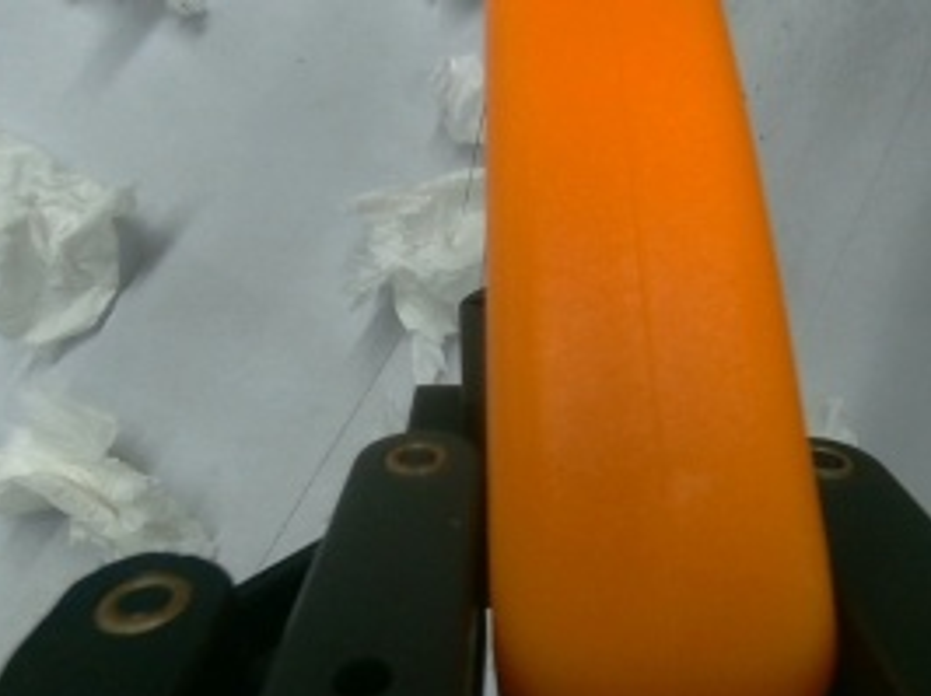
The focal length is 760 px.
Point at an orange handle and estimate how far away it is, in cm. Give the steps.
Position in the image: (656, 526)
Edges: (487, 407), (795, 401)
Size in the image = sqrt((795 - 487)^2 + (407 - 401)^2) = 308 px
Physical size ≈ 2.9 cm
Depth = focal length * physical size / size in the image = 760 * 2.9 / 308 = 7.2 cm
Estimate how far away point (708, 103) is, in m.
0.083
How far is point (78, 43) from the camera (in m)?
0.205
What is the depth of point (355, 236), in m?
0.197
